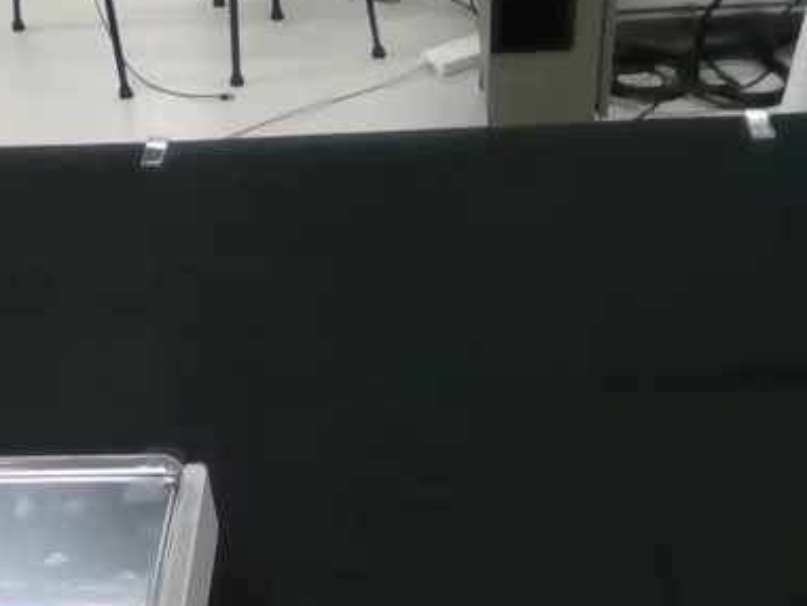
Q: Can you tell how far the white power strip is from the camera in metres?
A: 2.912m
